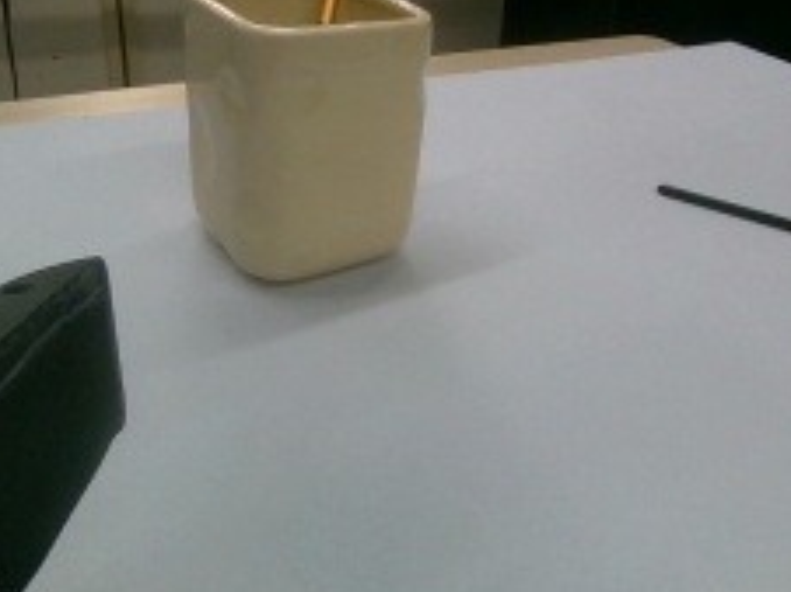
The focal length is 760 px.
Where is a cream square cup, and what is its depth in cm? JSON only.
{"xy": [302, 85], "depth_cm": 27.3}
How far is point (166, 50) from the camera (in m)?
1.554
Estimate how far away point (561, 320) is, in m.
0.318
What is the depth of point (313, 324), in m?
0.301
